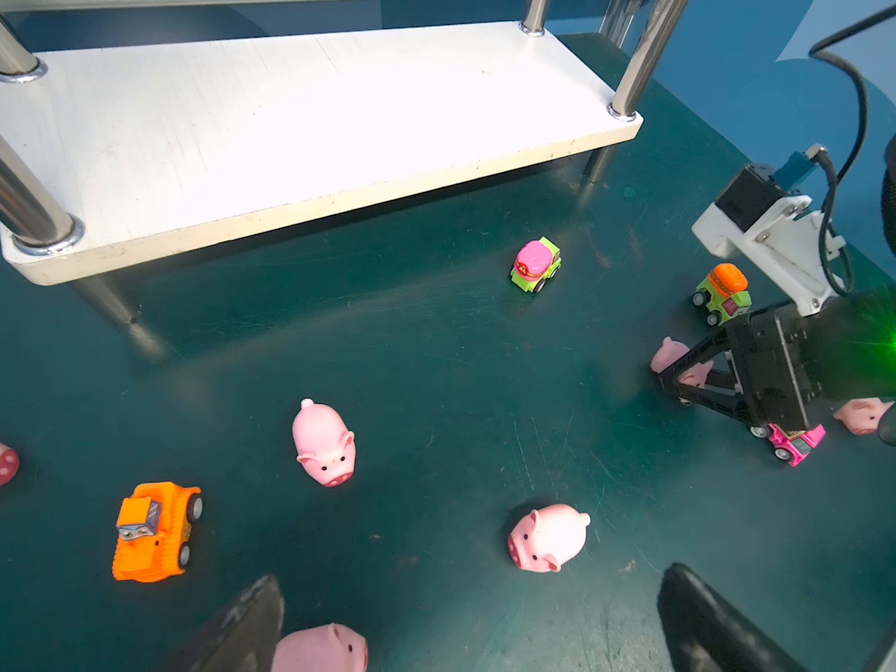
Operator: Suppose the pig at pixel (548, 537) gets carried past the orange car at pixel (163, 507) to its far side. Would it go left or right across the image?
Robot: left
Operator: Which way could the orange car at pixel (163, 507) slide in the image and risk hitting the pig at pixel (548, 537), right or left?
Robot: right
